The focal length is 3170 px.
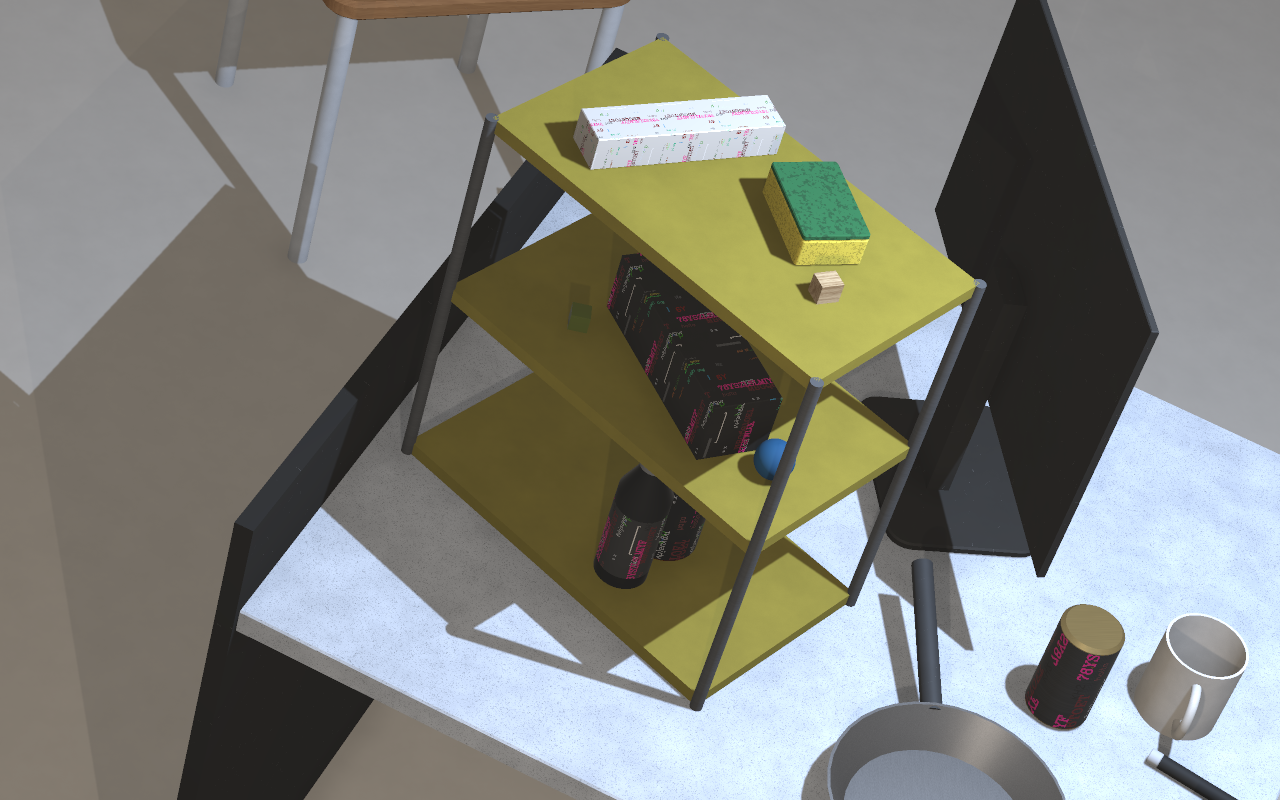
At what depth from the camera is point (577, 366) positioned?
3040mm

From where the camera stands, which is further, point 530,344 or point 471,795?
point 471,795

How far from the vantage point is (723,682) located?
3091 mm

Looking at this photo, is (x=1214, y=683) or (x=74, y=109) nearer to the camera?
(x=1214, y=683)

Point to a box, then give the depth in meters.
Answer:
[678,131], 2.925 meters

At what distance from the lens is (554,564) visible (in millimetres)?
3147

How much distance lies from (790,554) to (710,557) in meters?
0.087

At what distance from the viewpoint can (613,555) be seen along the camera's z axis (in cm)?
311.8

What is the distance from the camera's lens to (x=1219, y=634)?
319.8 centimetres

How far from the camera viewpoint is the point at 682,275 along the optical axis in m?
2.842

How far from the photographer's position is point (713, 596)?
3165 mm

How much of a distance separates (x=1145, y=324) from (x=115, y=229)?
1.895m

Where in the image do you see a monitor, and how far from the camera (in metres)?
(1029, 321), 3.176 metres

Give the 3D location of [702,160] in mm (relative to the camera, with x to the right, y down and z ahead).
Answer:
(58, -223, 2961)

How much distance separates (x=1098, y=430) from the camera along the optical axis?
2.981 metres

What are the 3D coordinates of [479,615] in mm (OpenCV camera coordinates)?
(-157, 210, 3095)

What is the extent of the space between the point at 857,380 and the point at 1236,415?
1324 millimetres

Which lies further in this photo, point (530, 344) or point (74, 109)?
point (74, 109)

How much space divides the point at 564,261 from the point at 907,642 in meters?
0.518
